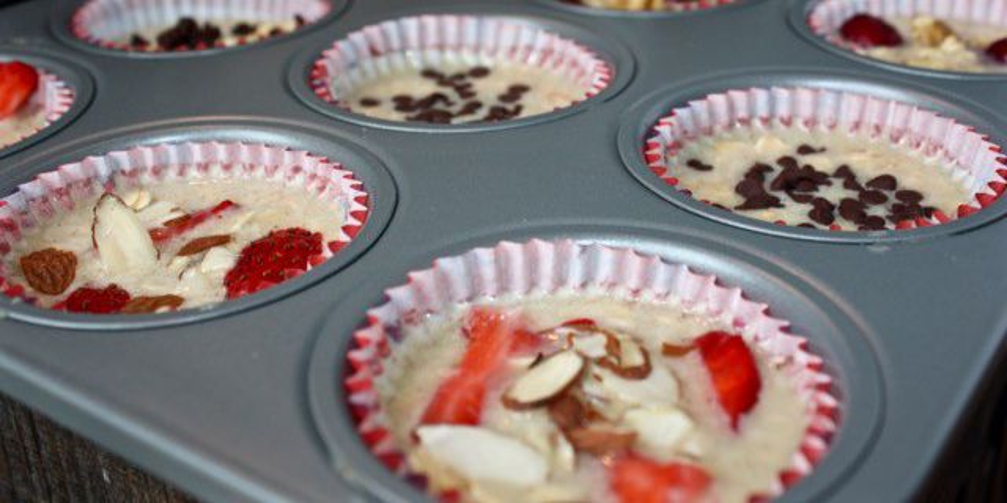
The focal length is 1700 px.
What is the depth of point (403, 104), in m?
0.371
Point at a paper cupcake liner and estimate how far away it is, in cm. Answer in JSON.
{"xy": [452, 46], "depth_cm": 40.0}
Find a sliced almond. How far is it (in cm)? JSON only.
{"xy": [483, 455], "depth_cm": 24.5}
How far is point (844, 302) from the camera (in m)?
0.268
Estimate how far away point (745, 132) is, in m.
0.351
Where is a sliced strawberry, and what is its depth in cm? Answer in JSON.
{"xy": [477, 367], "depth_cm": 26.7}
